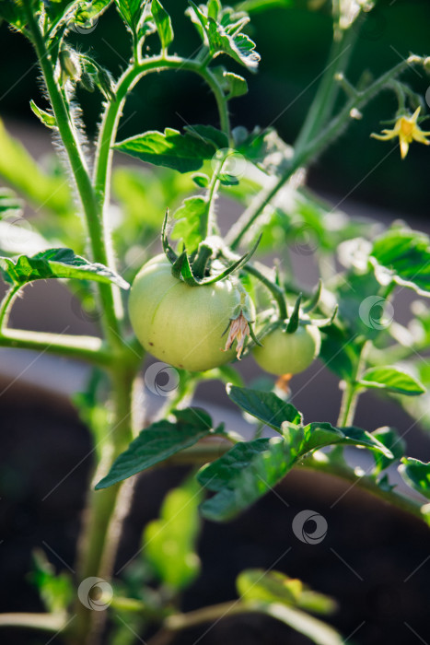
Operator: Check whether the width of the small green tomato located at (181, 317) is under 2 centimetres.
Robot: No
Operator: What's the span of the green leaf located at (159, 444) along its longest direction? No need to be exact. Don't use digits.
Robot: Five centimetres
